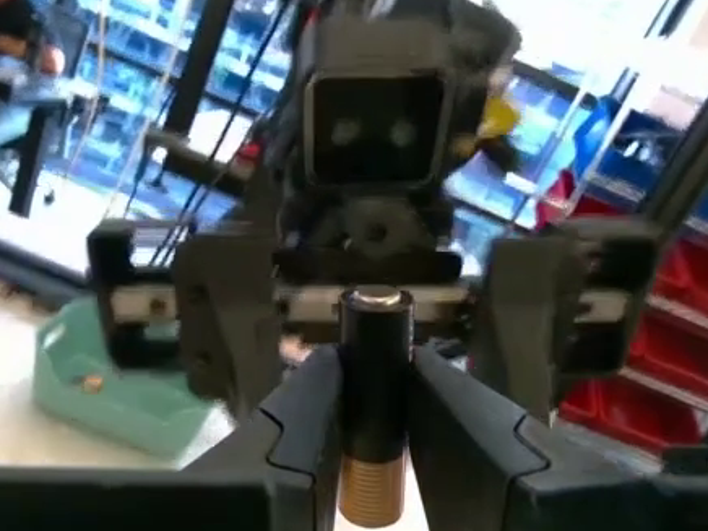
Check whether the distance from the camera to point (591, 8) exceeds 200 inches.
no

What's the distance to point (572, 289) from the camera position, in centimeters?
16.9 centimeters

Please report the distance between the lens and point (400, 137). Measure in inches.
6.9 inches

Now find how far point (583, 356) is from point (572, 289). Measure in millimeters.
45 millimeters

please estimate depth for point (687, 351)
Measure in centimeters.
222.5 centimeters

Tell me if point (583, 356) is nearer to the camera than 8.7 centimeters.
no

